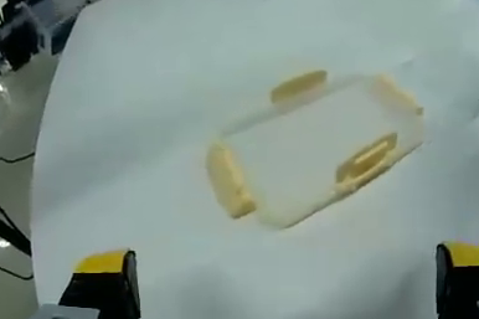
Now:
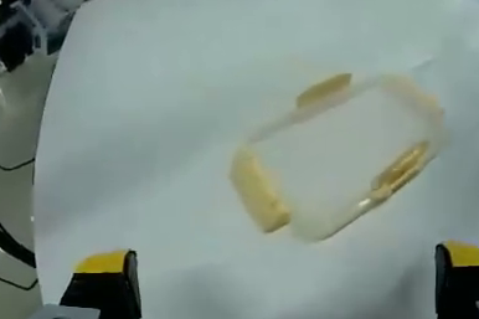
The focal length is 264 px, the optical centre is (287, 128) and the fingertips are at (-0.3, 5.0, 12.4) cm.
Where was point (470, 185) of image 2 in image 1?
[448, 182]
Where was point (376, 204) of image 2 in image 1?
[342, 196]
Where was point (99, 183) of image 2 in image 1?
[90, 173]
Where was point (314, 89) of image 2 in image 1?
[287, 85]
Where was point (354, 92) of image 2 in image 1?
[330, 89]
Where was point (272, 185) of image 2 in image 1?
[241, 175]
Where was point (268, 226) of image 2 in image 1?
[234, 212]
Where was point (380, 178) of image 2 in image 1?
[341, 169]
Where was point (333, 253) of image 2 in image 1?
[297, 242]
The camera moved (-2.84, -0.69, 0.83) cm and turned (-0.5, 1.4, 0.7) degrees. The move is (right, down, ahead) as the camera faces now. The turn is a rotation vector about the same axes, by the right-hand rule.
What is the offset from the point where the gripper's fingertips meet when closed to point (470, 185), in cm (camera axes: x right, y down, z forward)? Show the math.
In image 1: (448, 182)
Lens distortion: too large to triangulate
Depth by eye: about 18.5 cm
Right of the camera: about 16.0 cm
Down from the camera: about 5.0 cm
Offset = (right, down, depth) - fingertips = (16.0, 5.0, 18.5) - (-0.3, 5.0, 12.4) = (16.3, 0.0, 6.1) cm
Would the fingertips close on that exact spot? no
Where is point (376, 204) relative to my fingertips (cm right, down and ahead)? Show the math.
In image 1: (342, 196)
Lens distortion: too large to triangulate
Depth by eye: about 18.2 cm
Right of the camera: about 6.6 cm
Down from the camera: about 5.6 cm
Offset = (right, down, depth) - fingertips = (6.6, 5.6, 18.2) - (-0.3, 5.0, 12.4) = (6.9, 0.6, 5.8) cm
Would the fingertips close on that exact spot? no
